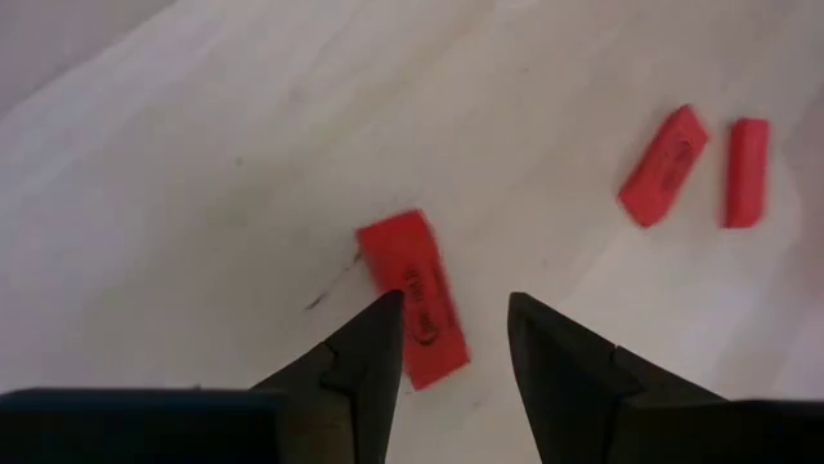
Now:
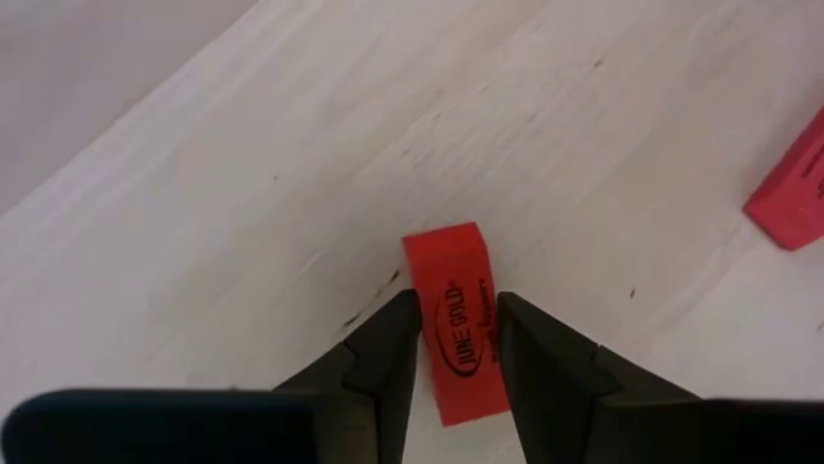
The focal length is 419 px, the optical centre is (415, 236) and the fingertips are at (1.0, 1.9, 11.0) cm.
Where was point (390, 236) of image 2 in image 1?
[347, 223]
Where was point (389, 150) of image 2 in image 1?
[349, 139]
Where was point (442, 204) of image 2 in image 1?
[392, 191]
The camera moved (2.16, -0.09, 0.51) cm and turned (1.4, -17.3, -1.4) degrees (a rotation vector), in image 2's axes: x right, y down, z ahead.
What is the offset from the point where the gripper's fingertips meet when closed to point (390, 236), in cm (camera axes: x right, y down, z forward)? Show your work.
In image 1: (347, 223)
Lens distortion: small
With the camera's turn undone = (347, 223) rotated by (-1.4, 17.3, 1.4) degrees = (475, 233)
Parallax in x = 475 − 390 = 85 px
Pixels from centre = 475 − 415 = 60 px
Depth = (focal length × move right − pixels from centre × move ahead) ÷ parallax = (419 × 2.16 − 60 × 0.51) ÷ 85 = (905.04 − 30.6) ÷ 85 = 874.44 ÷ 85 = 10.3 cm
Right of the camera = (x − centre x) × depth ÷ focal length = (390 − 415) × 10.3 ÷ 419 = -0.6 cm
Down from the camera = (y − centre y) × depth ÷ focal length = (236 − 236) × 10.3 ÷ 419 = 0.0 cm
From the fingertips = (right, down, depth) − fingertips = (-0.6, 0.0, 10.3) − (1.0, 1.9, 11.0) = (-1.6, -1.9, -0.7) cm
Between the fingers? no
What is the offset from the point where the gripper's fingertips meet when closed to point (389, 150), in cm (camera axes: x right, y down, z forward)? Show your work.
In image 1: (349, 139)
Lens distortion: small
With the camera's turn undone = (349, 139) rotated by (-1.4, 17.3, 1.4) degrees = (479, 150)
Parallax in x = 479 − 389 = 90 px
Pixels from centre = 479 − 415 = 64 px
Depth = (focal length × move right − pixels from centre × move ahead) ÷ parallax = (419 × 2.16 − 64 × 0.51) ÷ 90 = (905.04 − 32.64) ÷ 90 = 872.4 ÷ 90 = 9.7 cm
Right of the camera = (x − centre x) × depth ÷ focal length = (389 − 415) × 9.7 ÷ 419 = -0.6 cm
Down from the camera = (y − centre y) × depth ÷ focal length = (150 − 236) × 9.7 ÷ 419 = -2.0 cm
From the fingertips = (right, down, depth) − fingertips = (-0.6, -2.0, 9.7) − (1.0, 1.9, 11.0) = (-1.6, -3.9, -1.3) cm
Between the fingers? no
